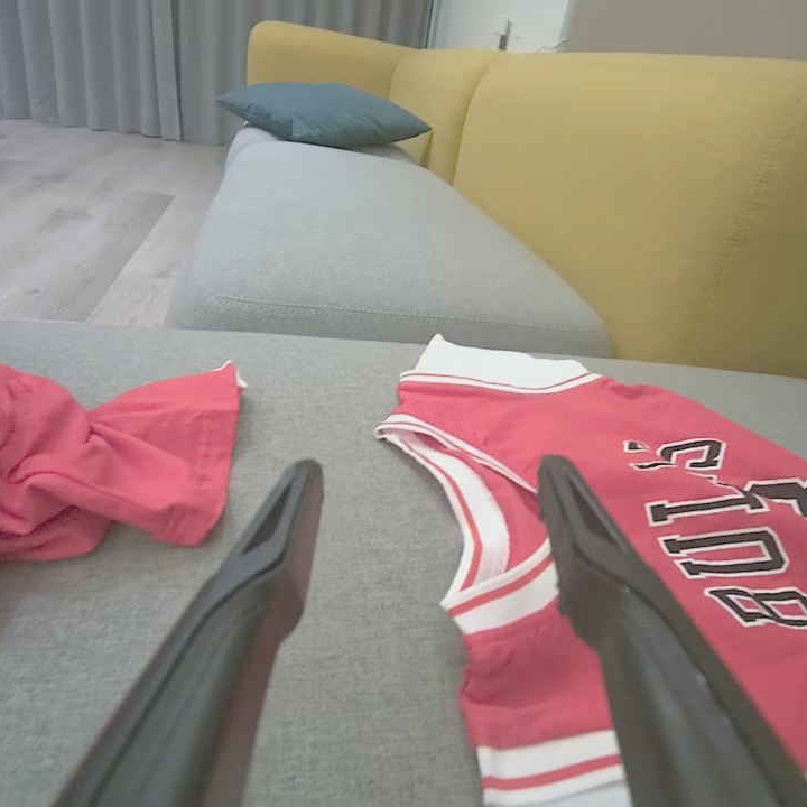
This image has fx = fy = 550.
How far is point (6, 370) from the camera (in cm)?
29.0
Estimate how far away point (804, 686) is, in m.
0.229
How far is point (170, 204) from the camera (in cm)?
204.7
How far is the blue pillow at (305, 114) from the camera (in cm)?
165.6
